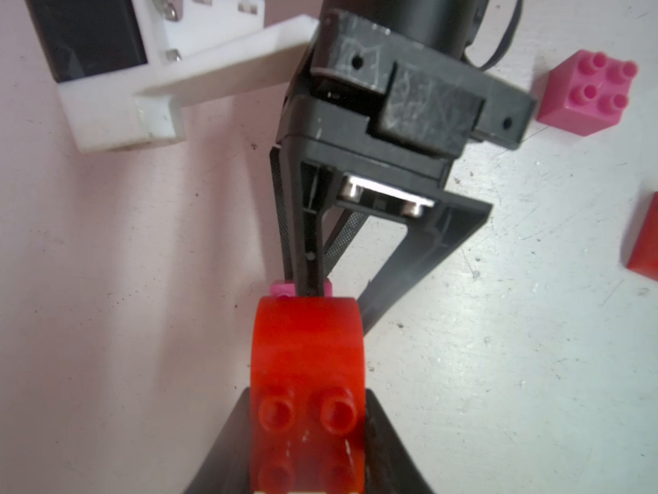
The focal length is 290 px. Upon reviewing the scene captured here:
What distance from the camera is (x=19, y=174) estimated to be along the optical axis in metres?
0.166

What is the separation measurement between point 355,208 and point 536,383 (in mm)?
176

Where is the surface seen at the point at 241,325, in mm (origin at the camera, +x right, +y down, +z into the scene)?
(-56, 46, 176)

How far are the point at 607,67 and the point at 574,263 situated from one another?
0.336 ft

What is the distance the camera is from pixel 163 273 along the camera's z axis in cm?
17.2

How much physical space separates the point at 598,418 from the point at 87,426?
31.9 centimetres

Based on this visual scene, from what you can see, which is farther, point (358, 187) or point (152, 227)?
point (152, 227)

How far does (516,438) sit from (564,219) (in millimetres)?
128

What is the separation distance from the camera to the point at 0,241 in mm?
165

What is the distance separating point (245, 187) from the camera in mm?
175

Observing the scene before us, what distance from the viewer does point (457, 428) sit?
18.6cm

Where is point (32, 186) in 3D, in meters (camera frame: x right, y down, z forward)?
(-0.192, -0.037, 0.166)

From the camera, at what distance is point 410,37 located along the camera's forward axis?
7.9 cm

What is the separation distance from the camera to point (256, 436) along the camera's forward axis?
73 millimetres

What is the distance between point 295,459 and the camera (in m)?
0.073

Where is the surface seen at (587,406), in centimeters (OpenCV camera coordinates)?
(15.6, 9.1, 19.1)

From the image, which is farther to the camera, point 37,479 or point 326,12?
point 37,479

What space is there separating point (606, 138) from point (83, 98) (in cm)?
26.9

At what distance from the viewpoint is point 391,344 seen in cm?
18.2

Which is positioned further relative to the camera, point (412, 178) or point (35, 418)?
point (35, 418)

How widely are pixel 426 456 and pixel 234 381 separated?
126 mm
